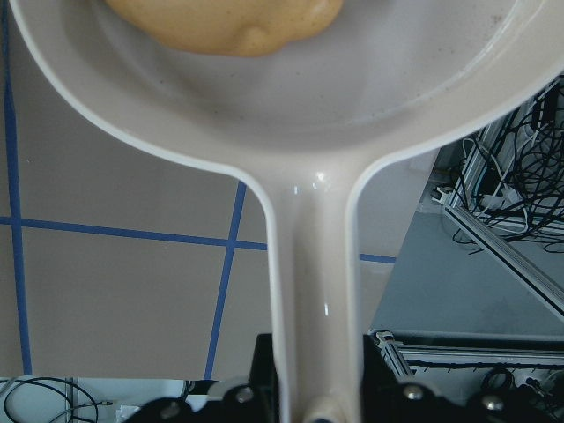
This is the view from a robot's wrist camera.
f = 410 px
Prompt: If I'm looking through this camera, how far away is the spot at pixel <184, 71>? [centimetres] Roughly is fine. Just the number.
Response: 18

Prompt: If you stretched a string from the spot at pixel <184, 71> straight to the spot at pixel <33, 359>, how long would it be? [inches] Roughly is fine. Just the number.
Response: 21

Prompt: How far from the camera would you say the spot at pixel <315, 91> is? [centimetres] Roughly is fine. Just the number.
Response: 18

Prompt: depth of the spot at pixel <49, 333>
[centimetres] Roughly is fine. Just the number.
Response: 52

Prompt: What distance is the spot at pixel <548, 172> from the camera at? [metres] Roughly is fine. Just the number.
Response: 1.24

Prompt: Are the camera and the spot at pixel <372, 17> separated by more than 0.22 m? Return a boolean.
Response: False

